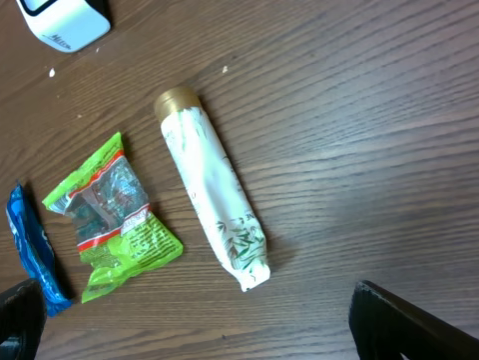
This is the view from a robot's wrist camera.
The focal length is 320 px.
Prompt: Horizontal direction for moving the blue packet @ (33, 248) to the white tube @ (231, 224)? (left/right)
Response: right

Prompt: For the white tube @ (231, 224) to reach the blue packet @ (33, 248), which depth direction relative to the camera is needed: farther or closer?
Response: farther

